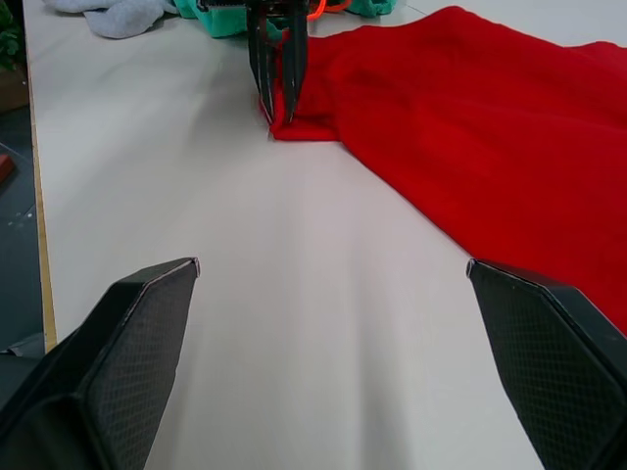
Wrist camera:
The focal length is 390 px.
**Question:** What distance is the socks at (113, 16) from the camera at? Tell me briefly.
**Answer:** Seen from the camera, the socks at (113, 16) lies at a depth of 38cm.

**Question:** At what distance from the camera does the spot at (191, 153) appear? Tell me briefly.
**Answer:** The distance from the camera to the spot at (191, 153) is 25cm.

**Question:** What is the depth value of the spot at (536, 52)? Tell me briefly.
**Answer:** The camera sees the spot at (536, 52) at a depth of 30cm.

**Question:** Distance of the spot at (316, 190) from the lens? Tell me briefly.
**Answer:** Measured from the camera, the spot at (316, 190) is 22cm away.

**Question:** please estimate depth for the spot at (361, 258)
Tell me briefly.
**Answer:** The spot at (361, 258) appears at a camera distance of 19cm.

